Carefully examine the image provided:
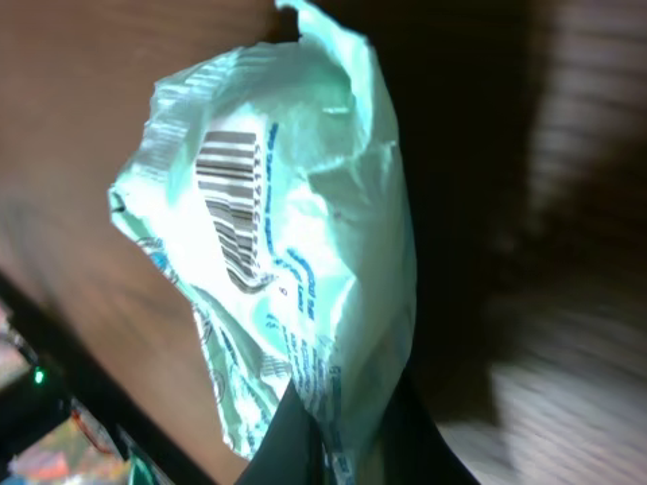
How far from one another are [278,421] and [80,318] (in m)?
0.33

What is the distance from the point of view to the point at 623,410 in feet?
0.24

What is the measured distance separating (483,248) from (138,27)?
3.91 inches

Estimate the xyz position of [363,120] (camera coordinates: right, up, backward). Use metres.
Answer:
(0.006, 0.018, -0.065)

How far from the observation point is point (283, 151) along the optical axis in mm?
63

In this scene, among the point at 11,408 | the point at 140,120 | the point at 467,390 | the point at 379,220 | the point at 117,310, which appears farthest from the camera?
the point at 11,408

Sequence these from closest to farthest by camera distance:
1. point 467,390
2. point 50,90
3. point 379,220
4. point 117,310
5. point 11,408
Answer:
point 379,220 < point 467,390 < point 50,90 < point 117,310 < point 11,408

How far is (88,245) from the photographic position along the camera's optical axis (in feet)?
0.77

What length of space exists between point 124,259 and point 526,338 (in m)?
0.18

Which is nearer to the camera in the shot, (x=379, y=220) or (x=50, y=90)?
(x=379, y=220)

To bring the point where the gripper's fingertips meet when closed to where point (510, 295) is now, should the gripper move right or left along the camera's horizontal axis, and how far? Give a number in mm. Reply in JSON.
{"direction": "right", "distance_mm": 31}

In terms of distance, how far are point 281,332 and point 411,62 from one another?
5.0 centimetres

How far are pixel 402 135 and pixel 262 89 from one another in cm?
2.5

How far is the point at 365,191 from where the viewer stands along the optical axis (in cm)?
6.3

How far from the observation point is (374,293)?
67mm

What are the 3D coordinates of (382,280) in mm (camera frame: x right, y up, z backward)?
(9, -6, -68)

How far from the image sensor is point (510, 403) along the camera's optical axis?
9.0 cm

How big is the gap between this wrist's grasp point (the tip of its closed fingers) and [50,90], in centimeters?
15.6

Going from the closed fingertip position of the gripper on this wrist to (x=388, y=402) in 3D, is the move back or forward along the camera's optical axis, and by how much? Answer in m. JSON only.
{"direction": "back", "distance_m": 0.021}

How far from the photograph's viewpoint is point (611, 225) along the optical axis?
2.38 inches

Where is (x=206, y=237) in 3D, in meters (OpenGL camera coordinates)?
(-0.021, 0.001, -0.081)

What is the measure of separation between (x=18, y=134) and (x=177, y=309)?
121mm

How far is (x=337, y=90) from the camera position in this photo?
0.220 feet

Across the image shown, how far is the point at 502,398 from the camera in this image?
0.09 m

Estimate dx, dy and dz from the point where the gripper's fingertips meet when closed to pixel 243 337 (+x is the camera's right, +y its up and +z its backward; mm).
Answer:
(-20, 14, 0)

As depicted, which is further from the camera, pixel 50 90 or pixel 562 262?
pixel 50 90

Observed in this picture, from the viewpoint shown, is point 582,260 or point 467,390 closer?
point 582,260
